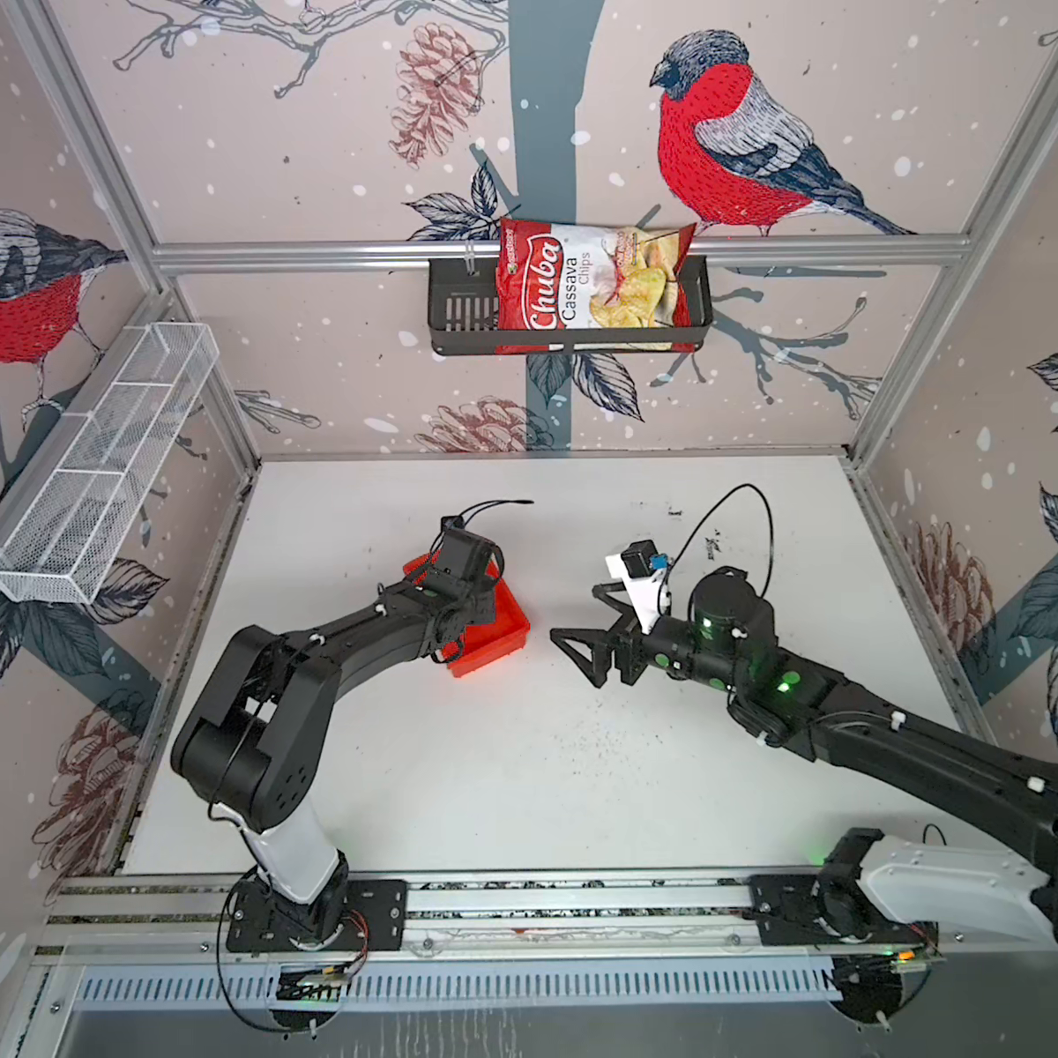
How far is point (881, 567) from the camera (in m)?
1.073
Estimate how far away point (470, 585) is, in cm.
76.4
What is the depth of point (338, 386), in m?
1.160
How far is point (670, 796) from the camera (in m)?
0.840
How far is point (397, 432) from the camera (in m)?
1.241
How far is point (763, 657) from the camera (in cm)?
60.7
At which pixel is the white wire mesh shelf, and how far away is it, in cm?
(118, 438), 82.7 cm
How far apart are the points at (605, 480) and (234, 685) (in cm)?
84.8
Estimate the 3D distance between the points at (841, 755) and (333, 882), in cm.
51.1
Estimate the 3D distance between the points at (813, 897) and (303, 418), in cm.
108.2
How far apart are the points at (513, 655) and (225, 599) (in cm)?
47.6
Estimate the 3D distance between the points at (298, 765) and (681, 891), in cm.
54.6
